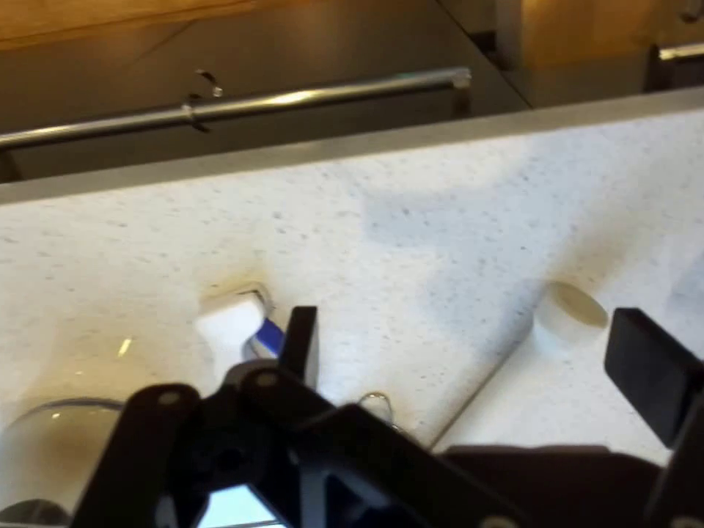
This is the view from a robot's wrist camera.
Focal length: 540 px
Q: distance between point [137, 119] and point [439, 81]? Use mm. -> 199
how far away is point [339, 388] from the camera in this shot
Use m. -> 0.391
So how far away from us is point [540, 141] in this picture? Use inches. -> 11.4
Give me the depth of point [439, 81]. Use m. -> 0.342
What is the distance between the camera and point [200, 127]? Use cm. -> 35.8
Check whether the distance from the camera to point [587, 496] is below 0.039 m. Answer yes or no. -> no
